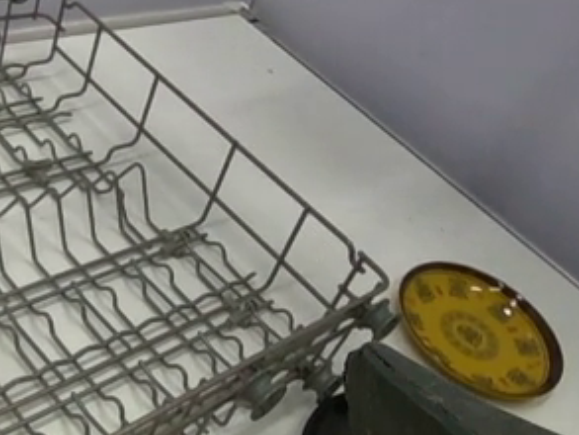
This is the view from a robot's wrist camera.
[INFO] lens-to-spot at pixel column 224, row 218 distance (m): 0.69
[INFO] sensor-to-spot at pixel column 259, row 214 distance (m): 0.71
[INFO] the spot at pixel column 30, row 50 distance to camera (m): 0.78
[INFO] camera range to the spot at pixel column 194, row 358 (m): 0.55
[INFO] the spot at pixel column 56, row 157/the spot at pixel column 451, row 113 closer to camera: spot at pixel column 56, row 157
